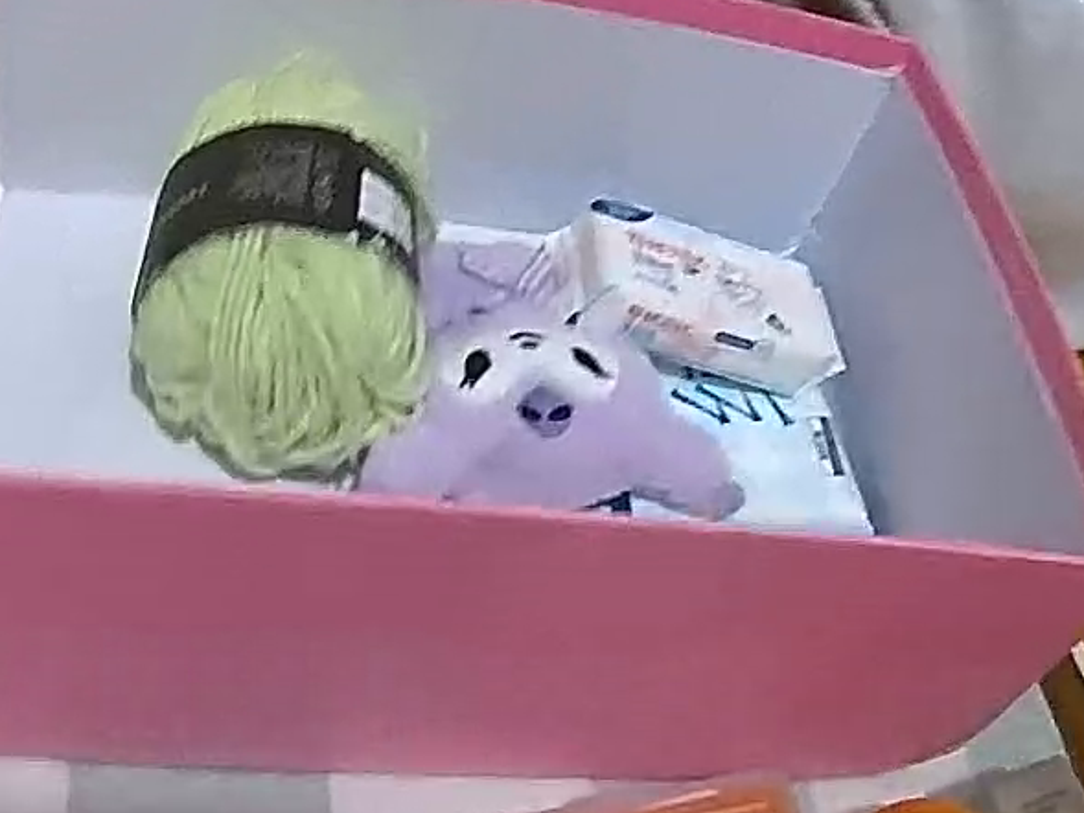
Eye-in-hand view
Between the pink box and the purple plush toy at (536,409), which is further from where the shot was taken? The purple plush toy.
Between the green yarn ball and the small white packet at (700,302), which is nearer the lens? The green yarn ball.
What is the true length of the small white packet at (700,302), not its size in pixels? 9.0 cm.
